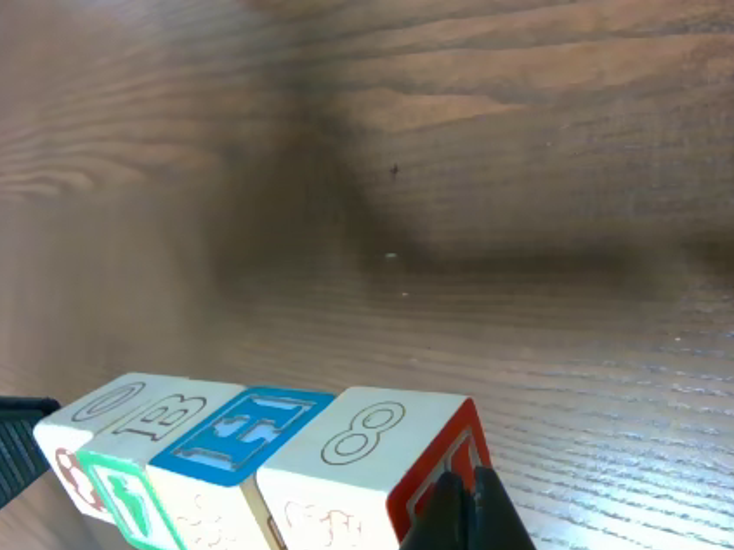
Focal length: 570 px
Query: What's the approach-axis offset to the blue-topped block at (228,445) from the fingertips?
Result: Approximately 1.9 centimeters.
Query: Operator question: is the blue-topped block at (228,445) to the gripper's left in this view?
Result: yes
